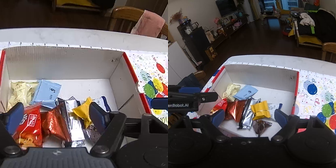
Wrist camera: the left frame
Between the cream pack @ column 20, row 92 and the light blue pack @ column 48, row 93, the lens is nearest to the cream pack.
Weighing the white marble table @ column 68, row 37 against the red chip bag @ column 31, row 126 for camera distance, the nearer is the red chip bag.
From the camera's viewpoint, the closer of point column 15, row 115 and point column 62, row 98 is point column 15, row 115.
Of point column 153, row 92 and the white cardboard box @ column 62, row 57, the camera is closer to the white cardboard box @ column 62, row 57.
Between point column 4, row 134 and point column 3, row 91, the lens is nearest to point column 4, row 134.
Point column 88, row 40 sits 52 cm from the camera.
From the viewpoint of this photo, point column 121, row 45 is 56 cm away.
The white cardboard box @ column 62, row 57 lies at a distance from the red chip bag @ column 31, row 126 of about 17 cm.
